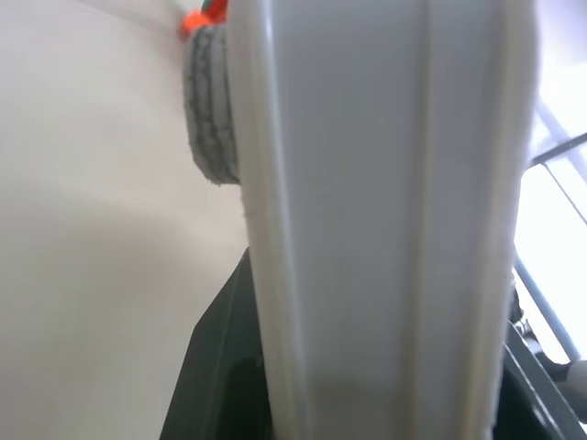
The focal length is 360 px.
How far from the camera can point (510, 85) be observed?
0.048 metres

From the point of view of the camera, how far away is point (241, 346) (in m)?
0.061

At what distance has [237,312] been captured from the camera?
2.53 inches

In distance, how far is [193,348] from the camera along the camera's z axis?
0.205 feet

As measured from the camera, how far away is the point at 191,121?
0.183 ft

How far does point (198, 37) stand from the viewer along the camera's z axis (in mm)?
55

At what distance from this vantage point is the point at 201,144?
2.20 inches

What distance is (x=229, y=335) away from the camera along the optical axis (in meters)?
0.062
